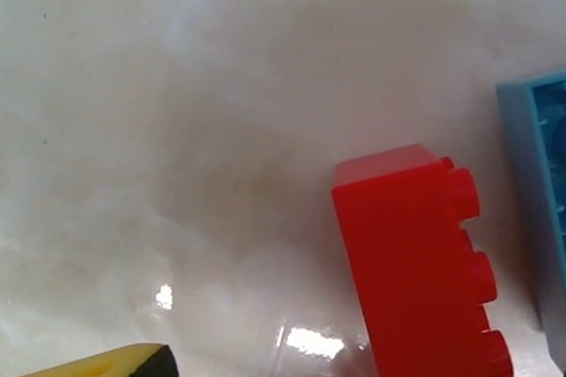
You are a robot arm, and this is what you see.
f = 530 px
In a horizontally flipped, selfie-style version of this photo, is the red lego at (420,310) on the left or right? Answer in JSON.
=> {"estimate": "left"}
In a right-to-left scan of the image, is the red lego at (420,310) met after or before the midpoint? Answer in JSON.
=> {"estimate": "before"}
